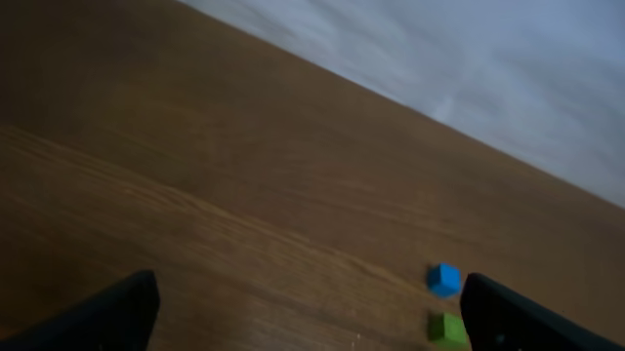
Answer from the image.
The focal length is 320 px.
(1) Would a line sliding down from the top of the photo reach the blue cube at <443, 276> before the green cube at <445, 332>?
Solution: yes
(2) A scanner reads this picture one horizontal line at a time, beginning with the bottom line. Which of the green cube at <445, 332> or the blue cube at <443, 276> does it reach first?
Solution: the green cube
(3) Does hugging the right side of the frame give less or more clearance from the blue cube at <443, 276> than hugging the left side?
Solution: less
